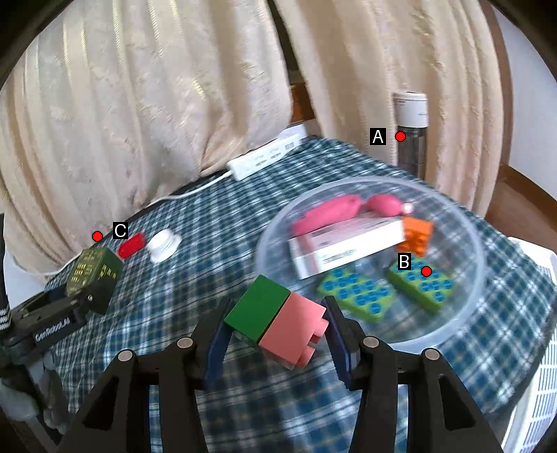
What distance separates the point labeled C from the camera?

about 509 millimetres

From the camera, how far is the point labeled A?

about 471 millimetres

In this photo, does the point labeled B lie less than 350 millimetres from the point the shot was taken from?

yes

